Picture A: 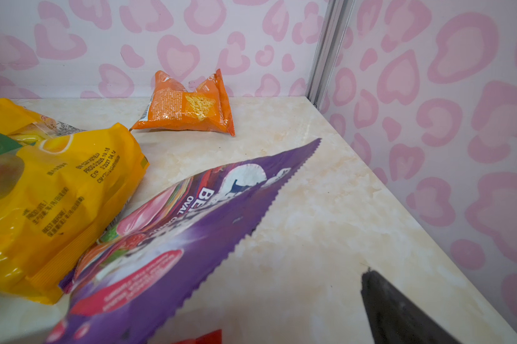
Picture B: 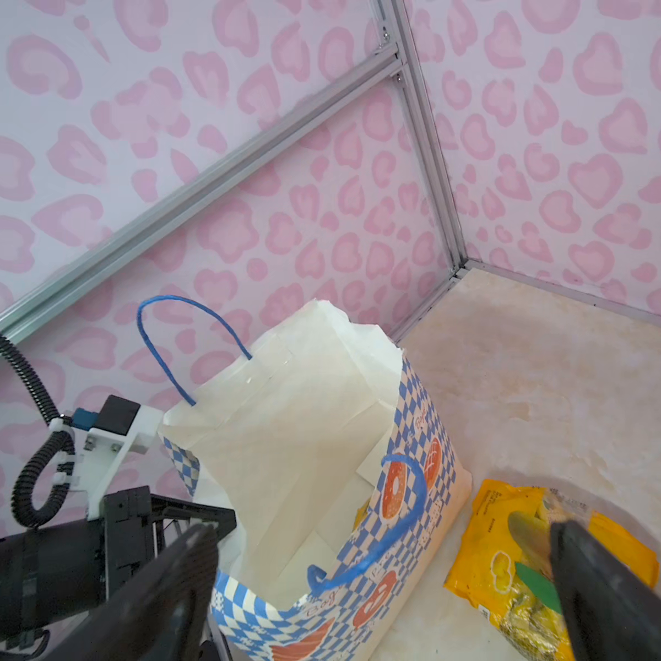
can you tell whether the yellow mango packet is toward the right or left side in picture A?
Left.
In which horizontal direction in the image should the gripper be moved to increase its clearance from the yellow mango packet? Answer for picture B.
Left.
